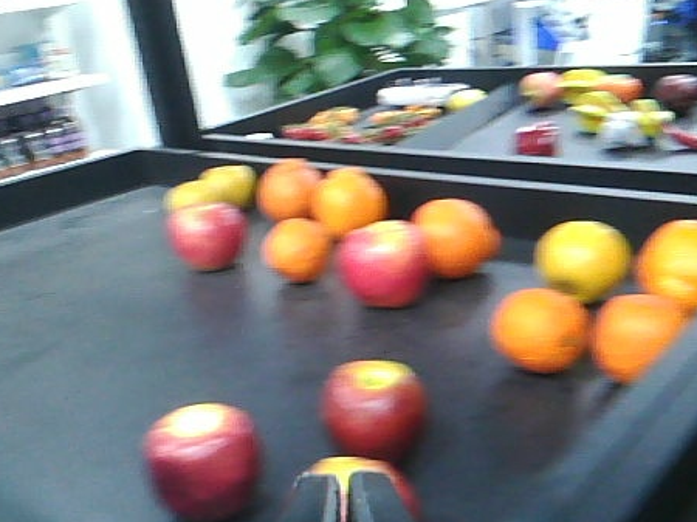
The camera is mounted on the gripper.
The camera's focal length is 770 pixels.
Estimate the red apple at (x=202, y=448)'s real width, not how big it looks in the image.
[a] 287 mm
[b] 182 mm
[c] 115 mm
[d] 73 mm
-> d
